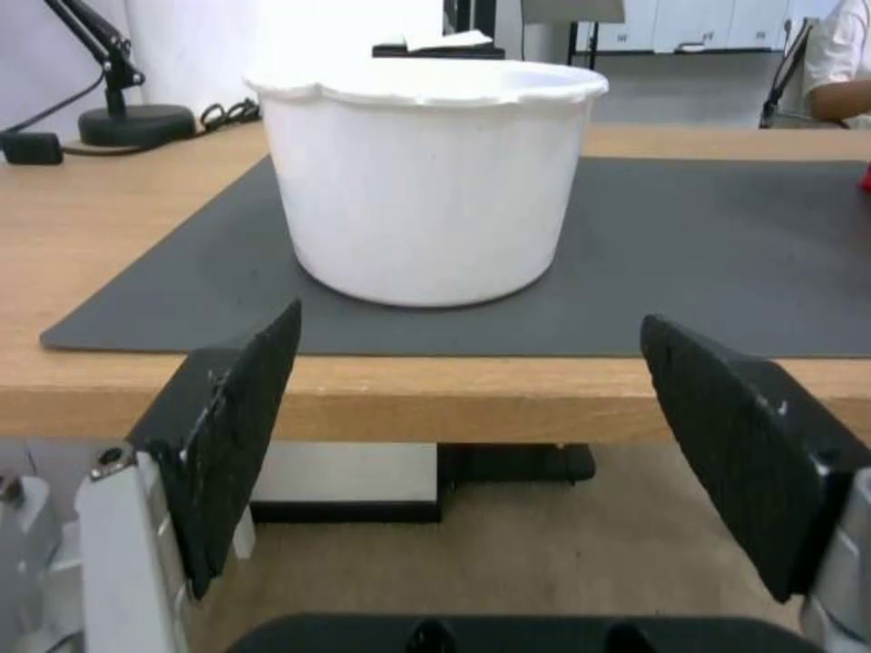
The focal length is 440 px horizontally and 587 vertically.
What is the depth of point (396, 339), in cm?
25.2
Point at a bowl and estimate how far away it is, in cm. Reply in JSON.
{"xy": [426, 182], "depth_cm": 23.0}
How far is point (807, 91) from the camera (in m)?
1.824
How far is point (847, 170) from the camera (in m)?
0.561
